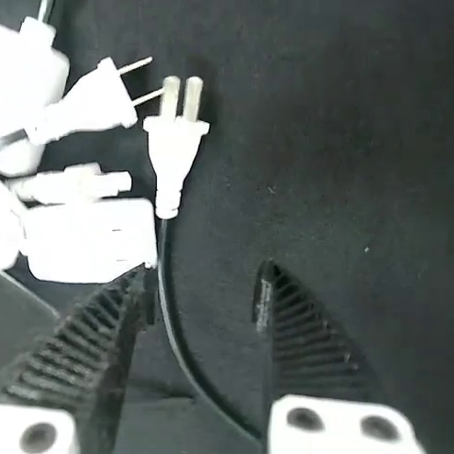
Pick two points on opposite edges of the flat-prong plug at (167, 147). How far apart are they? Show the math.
Real span ≈ 1.9 cm
Opposite edges: (148, 150), (199, 143)
Span in pixels = √((199 − 148)² + (150 − 143)²) = 51 px
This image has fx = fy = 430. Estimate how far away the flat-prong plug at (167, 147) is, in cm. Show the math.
Depth = focal length × real span / span in pixels = 430 × 1.9 / 51 = 16.0 cm
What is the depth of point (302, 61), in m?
0.16
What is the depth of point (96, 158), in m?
0.17
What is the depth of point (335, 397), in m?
0.08
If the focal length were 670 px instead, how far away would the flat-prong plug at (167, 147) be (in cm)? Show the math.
Depth = focal length × real span / span in pixels = 670 × 1.9 / 51 = 25.0 cm
